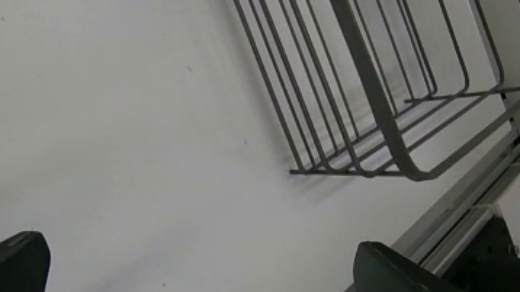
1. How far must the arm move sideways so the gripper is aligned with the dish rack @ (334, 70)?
Looks like 9.5 centimetres to the right.
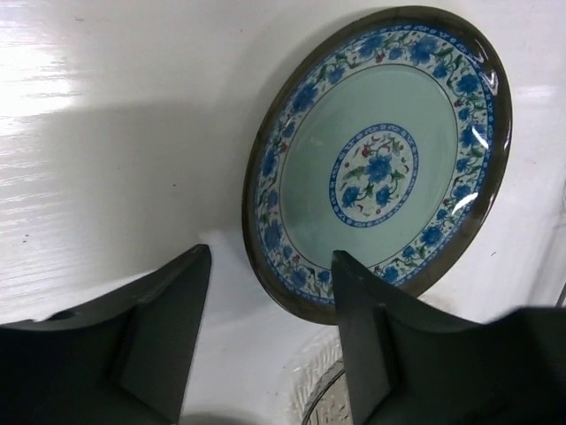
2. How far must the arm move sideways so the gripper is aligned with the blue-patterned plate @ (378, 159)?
Looks like 5.2 centimetres to the right.
